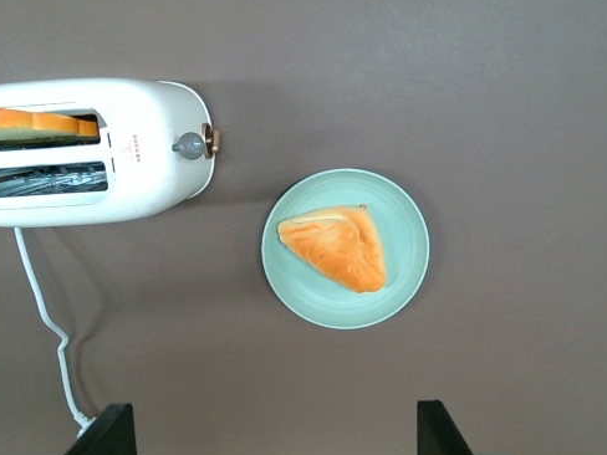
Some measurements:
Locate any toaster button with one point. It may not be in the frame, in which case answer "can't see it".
(190,146)
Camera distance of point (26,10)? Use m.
0.550 m
